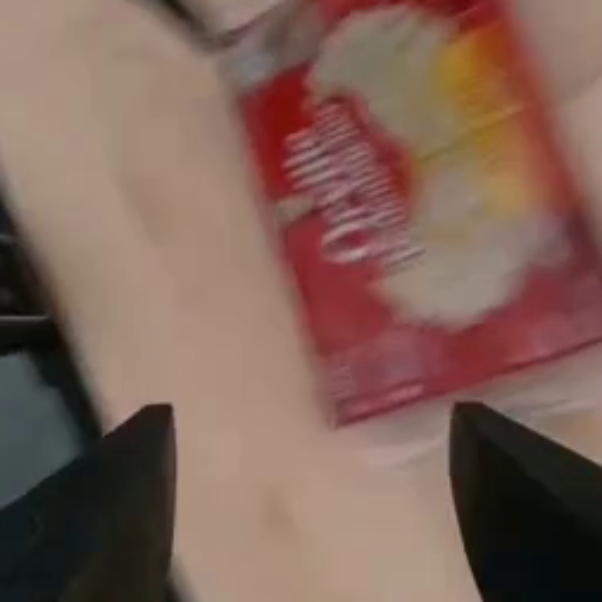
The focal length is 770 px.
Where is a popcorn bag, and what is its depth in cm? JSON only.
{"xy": [453, 281], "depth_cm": 25.0}
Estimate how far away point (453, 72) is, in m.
0.26
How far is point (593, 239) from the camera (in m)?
0.23
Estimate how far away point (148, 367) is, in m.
0.32
